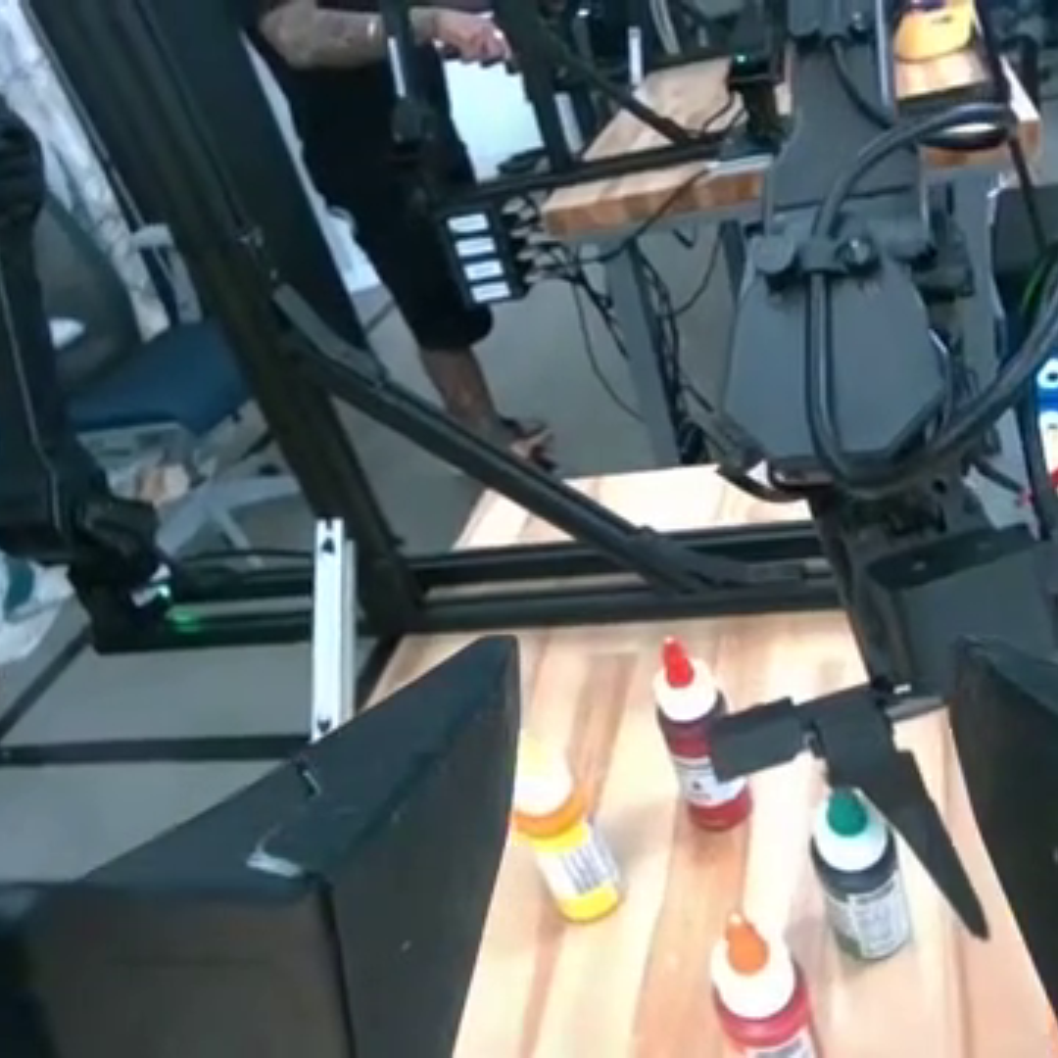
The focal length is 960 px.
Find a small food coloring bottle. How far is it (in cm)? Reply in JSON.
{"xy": [856, 850], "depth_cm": 37.4}
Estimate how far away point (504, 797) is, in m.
0.10
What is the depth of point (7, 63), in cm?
247.6
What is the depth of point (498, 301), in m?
1.79
